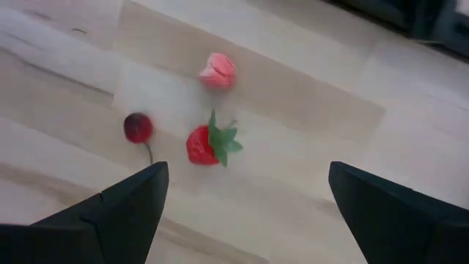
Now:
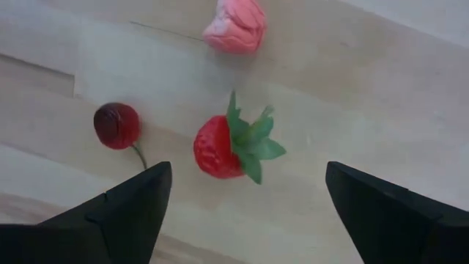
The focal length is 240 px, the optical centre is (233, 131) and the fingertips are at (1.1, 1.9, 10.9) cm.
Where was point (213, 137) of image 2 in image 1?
[199, 136]
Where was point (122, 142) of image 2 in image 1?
[140, 138]
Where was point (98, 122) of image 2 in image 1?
[126, 125]
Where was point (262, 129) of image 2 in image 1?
[229, 134]
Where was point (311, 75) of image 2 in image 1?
[263, 104]
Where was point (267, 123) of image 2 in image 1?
[232, 130]
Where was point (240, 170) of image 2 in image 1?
[216, 158]
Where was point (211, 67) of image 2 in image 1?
[201, 95]
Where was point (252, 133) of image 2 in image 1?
[222, 135]
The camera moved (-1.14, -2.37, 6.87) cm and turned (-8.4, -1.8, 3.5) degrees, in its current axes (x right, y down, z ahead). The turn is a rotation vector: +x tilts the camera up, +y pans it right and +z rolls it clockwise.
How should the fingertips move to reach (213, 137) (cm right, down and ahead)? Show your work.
In image 1: (199, 136)
Lens distortion: small
Corrected for the turn = (199, 136) rotated by (8.4, 1.8, -3.5) degrees = (206, 103)
Parallax in y = 103 - 137 = -34 px
Pixels from centre = 103 - 131 = -28 px
Depth = (focal length * move down - pixels from centre * move ahead) / parallax = (240 * (-2.37) - (-28) * 6.87) / (-34) = (-568.8 - (-192.36)) / (-34) = -376.44 / (-34) = 11.1 cm
Right of the camera = (x - centre x) * depth / focal length = (213 - 233) * 11.1 / 240 = -0.9 cm
Down from the camera = (y - centre y) * depth / focal length = (137 - 131) * 11.1 / 240 = 0.3 cm
From the fingertips = (right, down, depth) - fingertips = (-0.9, 0.3, 11.1) - (1.1, 1.9, 10.9) = (-2.0, -1.6, 0.2) cm
If I closed now, would that point be between the fingertips? maybe
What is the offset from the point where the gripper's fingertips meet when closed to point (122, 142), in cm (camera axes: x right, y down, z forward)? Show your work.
In image 1: (140, 138)
Lens distortion: small
Corrected for the turn = (140, 138) rotated by (8.4, 1.8, -3.5) degrees = (148, 108)
Parallax in y = 108 - 142 = -34 px
Pixels from centre = 108 - 131 = -23 px
Depth = (focal length * move down - pixels from centre * move ahead) / parallax = (240 * (-2.37) - (-23) * 6.87) / (-34) = (-568.8 - (-158.01)) / (-34) = -410.79 / (-34) = 12.1 cm
Right of the camera = (x - centre x) * depth / focal length = (122 - 233) * 12.1 / 240 = -5.6 cm
Down from the camera = (y - centre y) * depth / focal length = (142 - 131) * 12.1 / 240 = 0.6 cm
From the fingertips = (right, down, depth) - fingertips = (-5.6, 0.6, 12.1) - (1.1, 1.9, 10.9) = (-6.7, -1.3, 1.2) cm
If I closed now, would that point be between the fingertips? no
